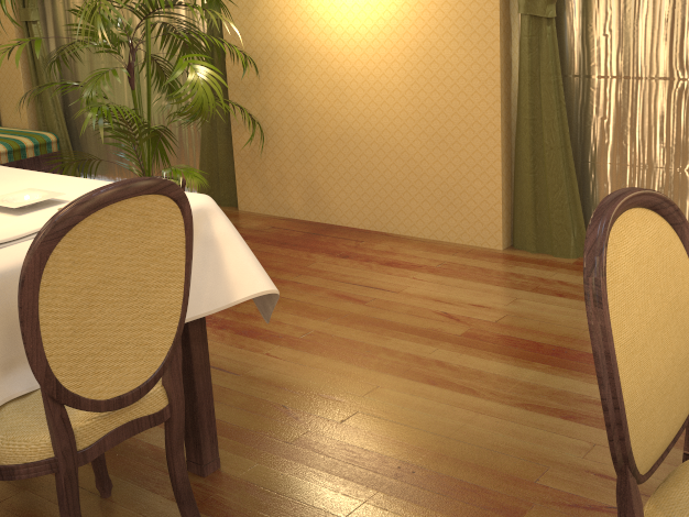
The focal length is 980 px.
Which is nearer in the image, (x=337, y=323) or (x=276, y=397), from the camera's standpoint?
(x=276, y=397)

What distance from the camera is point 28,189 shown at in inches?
103

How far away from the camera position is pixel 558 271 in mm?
4132

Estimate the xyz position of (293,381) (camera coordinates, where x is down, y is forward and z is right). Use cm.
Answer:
(40, 322, -17)

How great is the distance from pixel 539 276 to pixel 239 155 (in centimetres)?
196

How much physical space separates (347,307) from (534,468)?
138 cm

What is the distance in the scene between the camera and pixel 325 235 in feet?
15.9

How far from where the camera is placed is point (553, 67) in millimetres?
4123

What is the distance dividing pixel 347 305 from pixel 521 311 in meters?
0.68

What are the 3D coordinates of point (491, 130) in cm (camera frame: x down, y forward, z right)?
(-57, 432, 65)

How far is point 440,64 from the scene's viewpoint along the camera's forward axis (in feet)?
14.4

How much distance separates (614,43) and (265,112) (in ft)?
6.12

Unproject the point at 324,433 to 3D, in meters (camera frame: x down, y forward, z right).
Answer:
(0.51, 2.86, -0.06)

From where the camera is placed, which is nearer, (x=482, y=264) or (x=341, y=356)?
(x=341, y=356)

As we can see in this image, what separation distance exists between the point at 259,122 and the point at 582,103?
5.49 feet

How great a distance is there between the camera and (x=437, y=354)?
11.0ft

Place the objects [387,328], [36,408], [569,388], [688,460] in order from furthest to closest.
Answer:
[387,328] → [569,388] → [36,408] → [688,460]

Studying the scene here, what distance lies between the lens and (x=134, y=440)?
9.45 feet

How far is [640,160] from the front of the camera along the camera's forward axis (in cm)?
413

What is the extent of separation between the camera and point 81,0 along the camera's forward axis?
606cm

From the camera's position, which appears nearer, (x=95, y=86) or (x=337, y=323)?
(x=337, y=323)

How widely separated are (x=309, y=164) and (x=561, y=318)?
6.07ft

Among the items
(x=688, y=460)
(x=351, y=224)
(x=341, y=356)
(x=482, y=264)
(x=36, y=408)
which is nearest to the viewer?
(x=688, y=460)
